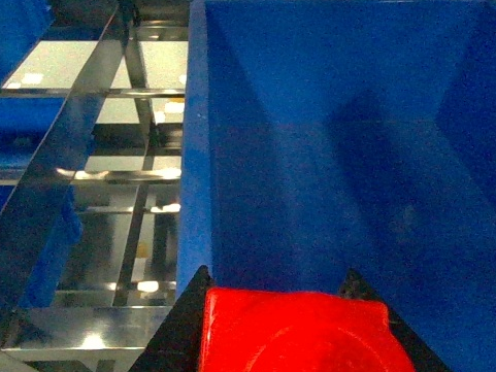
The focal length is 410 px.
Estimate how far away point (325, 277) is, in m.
0.40
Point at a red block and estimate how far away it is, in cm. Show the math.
Position in the image: (289, 359)
Opposite edges: (200, 357), (406, 357)
Size in the image = 406 - 200 = 206 px
Actual size: about 3.2 cm
Distance = focal length * actual size / size in the image = 410 * 3.2 / 206 = 6.4 cm
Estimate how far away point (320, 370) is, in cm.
6.3
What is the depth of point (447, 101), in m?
0.56
